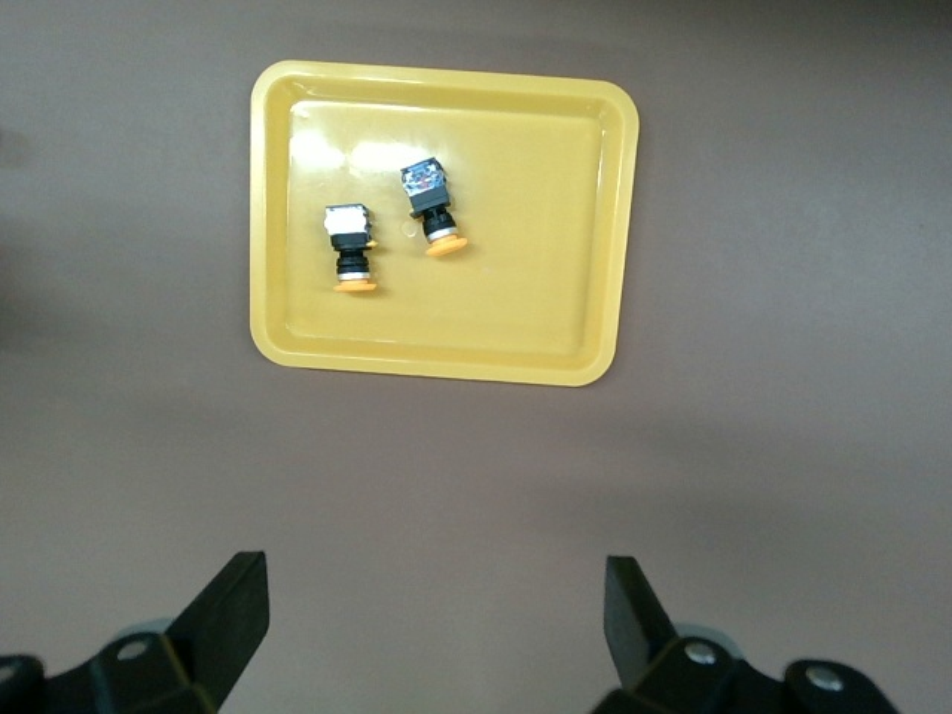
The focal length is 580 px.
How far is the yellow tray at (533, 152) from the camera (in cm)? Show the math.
True size ~ 33.5 cm
Edge pixels: (252, 211), (627, 236)
Size in the image = sqrt((627 - 252)**2 + (236 - 211)**2) = 376 px
Distance from the camera = focal length * true size / size in the image = 580 * 33.5 / 376 = 51.7 cm
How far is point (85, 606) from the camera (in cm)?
60.2
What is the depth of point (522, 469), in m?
0.568
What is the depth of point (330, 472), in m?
0.572
